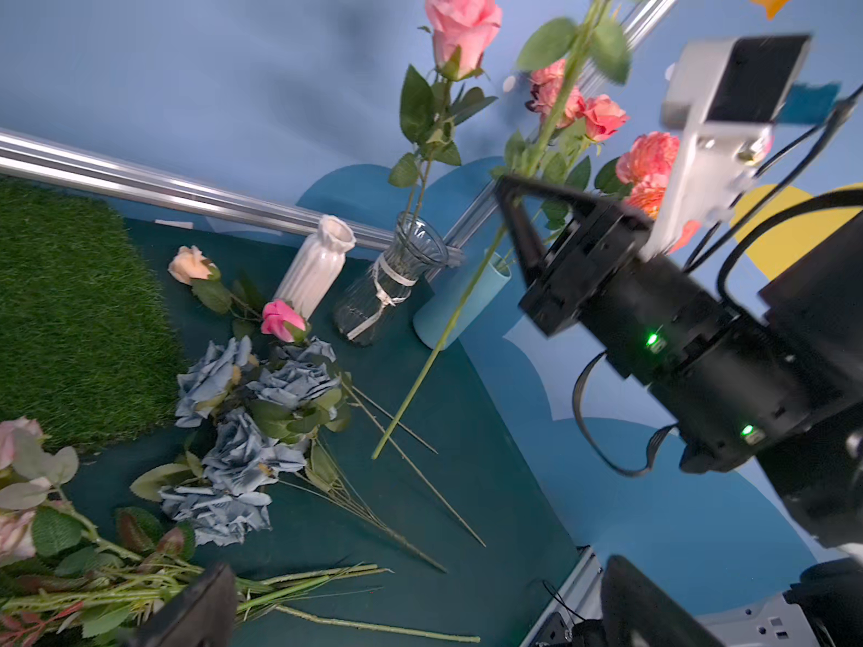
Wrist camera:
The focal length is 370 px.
Should an alarm that triggers when the pink carnation at [649, 158] is right of the gripper in the camera view stay silent?
Answer: no
If a plan requires the pink carnation at [649, 158] to be right of the gripper in the camera view, is that requirement met?
Answer: yes
